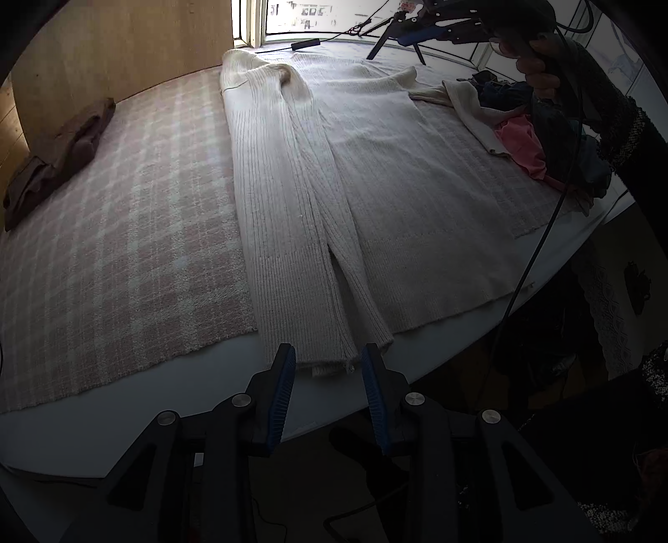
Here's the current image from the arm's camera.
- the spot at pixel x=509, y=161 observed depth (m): 0.328
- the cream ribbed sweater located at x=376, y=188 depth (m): 0.244
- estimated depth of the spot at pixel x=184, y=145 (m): 0.241
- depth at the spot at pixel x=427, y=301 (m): 0.204
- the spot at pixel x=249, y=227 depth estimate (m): 0.199
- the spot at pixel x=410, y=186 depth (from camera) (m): 0.252
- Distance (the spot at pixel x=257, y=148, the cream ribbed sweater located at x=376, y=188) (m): 0.128
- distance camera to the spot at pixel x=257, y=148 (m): 0.228
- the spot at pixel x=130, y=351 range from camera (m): 0.154
